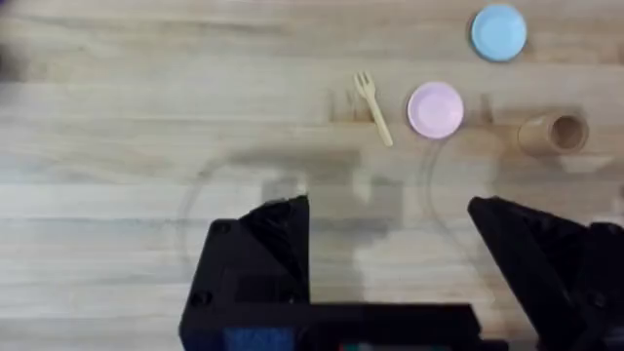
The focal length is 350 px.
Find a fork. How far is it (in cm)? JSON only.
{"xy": [365, 84], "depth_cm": 50.0}
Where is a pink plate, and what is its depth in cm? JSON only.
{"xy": [434, 105], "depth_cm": 50.2}
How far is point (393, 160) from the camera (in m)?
0.504
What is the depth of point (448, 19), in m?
0.510
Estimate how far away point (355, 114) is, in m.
0.501
